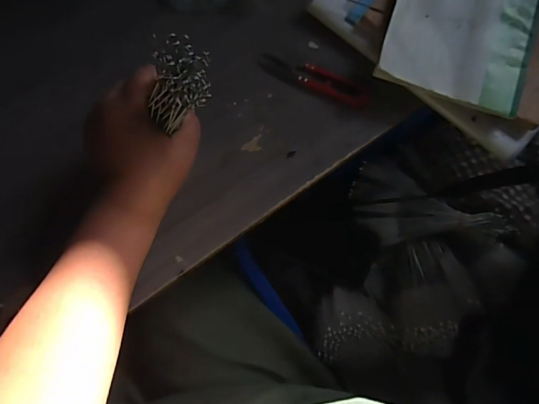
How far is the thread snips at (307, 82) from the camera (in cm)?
42.6
